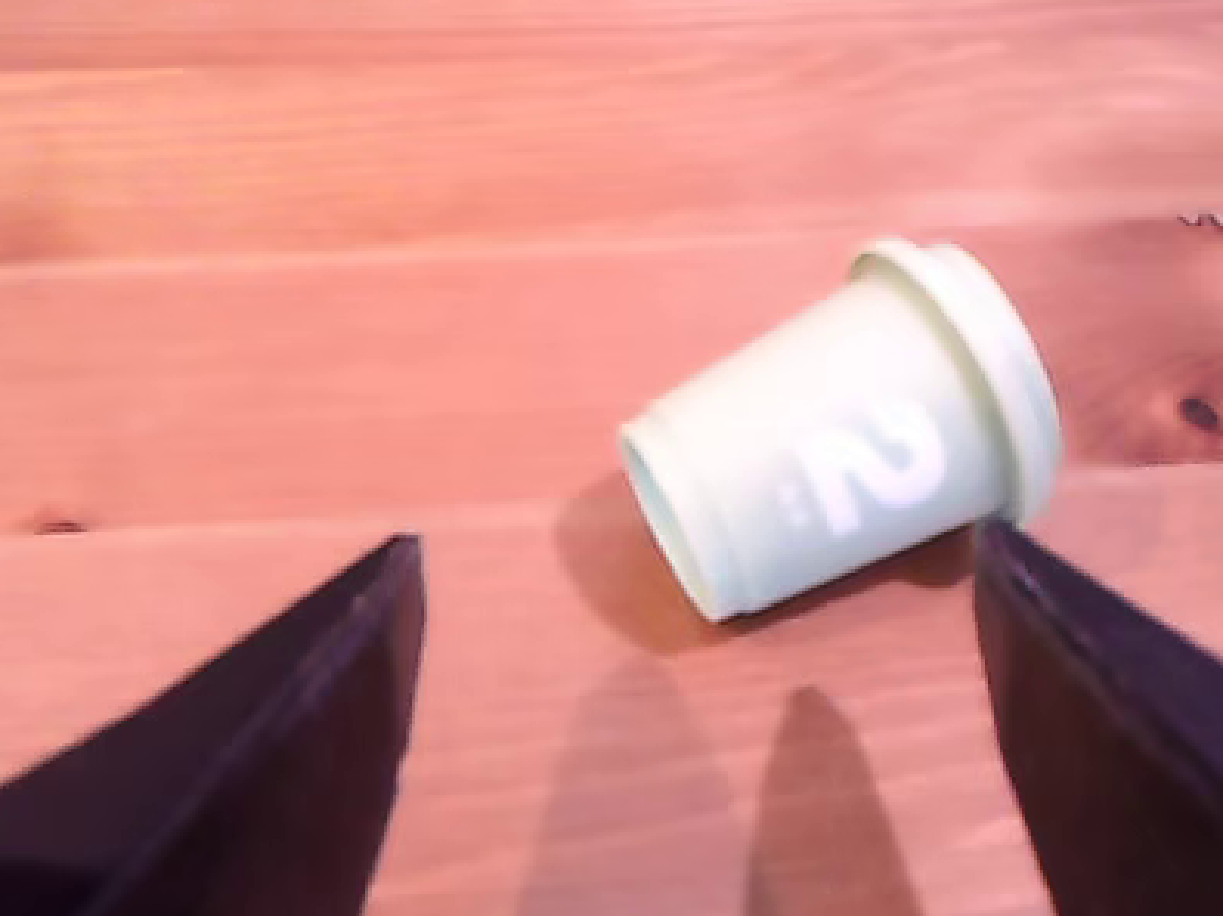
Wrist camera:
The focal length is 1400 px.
- Which way must the camera pan, left or right, for the cup to leave the frame without ever passing the middle?
= left
- Splitting the image down the middle and listing items per half, on which half's list, left or right, does the cup appear?
= right
